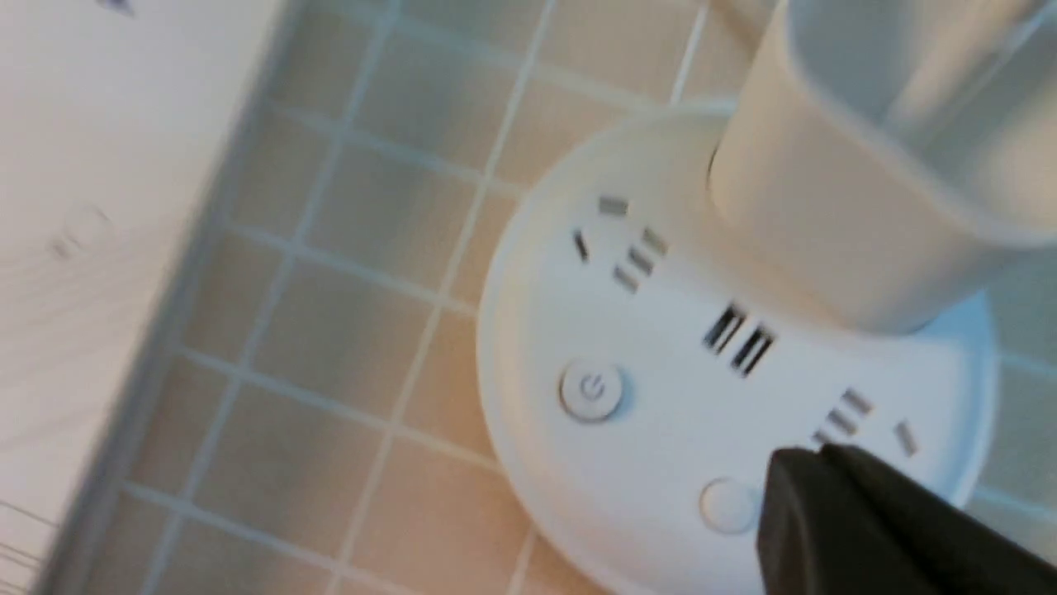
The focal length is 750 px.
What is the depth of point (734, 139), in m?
0.17
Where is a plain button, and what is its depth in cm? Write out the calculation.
Pixel: (727, 503)
Opposite edges: (717, 530), (740, 483)
Span in the image = sqrt((740 - 717)^2 + (530 - 483)^2) = 52 px
Actual span: about 1.2 cm
Depth = focal length * actual span / span in the image = 750 * 1.2 / 52 = 17.3 cm
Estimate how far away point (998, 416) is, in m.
0.21
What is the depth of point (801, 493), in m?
0.09
